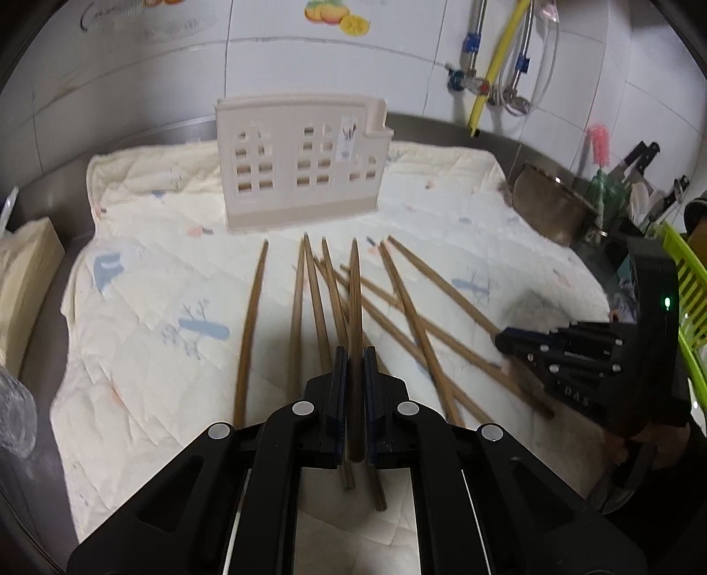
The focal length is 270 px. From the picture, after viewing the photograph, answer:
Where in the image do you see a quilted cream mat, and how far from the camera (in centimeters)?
(154,283), 20.6 centimeters

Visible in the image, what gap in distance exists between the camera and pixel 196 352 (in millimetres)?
171

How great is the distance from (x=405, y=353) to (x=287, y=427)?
5.79 inches

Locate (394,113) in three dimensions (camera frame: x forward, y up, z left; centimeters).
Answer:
(36.8, 27.2, -6.0)

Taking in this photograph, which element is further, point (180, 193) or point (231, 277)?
point (180, 193)

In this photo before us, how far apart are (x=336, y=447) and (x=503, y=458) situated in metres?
0.043

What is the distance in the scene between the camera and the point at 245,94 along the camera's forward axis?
0.919ft

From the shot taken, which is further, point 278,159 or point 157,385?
point 278,159

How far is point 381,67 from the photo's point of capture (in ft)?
1.045

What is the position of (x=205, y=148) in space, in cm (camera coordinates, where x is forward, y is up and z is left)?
(26.8, 16.9, 18.6)

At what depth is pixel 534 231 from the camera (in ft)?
1.310

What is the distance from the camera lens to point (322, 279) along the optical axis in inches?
9.62

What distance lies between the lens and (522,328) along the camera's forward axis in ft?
0.762

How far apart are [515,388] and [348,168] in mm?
270

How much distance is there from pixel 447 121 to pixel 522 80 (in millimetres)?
246

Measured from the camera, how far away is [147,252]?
0.228 meters

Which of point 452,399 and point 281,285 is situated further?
point 281,285

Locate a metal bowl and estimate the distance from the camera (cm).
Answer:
(552, 208), 35.2 cm

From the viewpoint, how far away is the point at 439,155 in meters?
0.440

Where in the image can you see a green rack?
[689, 283]

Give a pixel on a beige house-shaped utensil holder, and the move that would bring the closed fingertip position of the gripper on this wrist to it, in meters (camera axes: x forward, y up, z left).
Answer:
(300, 163), offset (0.119, 0.157, 0.055)
